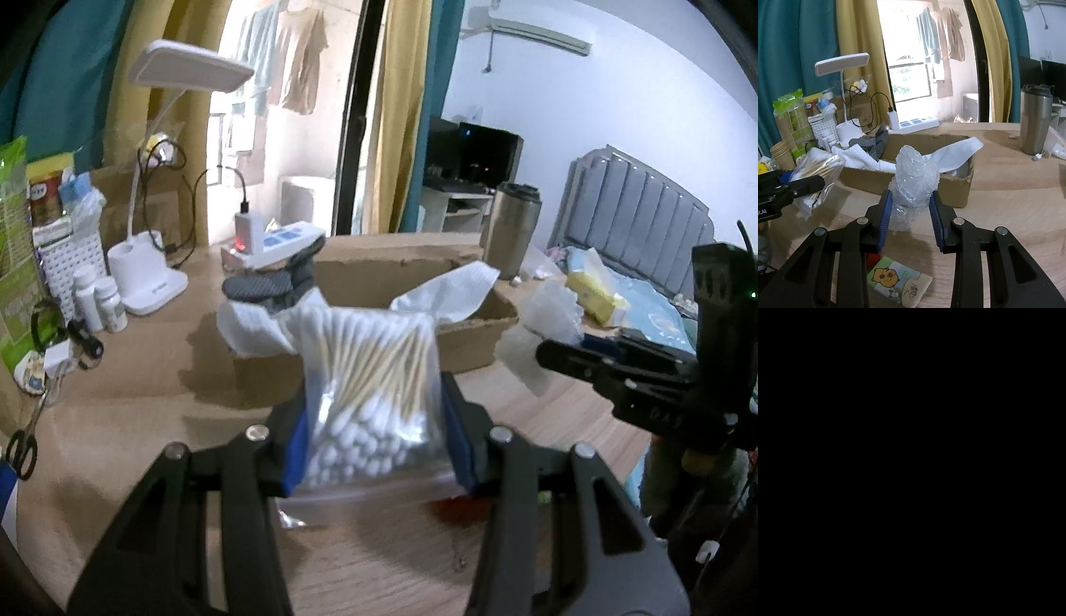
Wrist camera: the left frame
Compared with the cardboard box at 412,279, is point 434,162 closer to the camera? no
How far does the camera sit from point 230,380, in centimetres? 23 centimetres
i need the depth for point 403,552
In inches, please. 5 inches
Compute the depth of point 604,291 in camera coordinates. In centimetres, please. 38 centimetres
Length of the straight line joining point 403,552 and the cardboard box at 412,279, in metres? 0.28 metres
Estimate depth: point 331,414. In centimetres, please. 9 centimetres
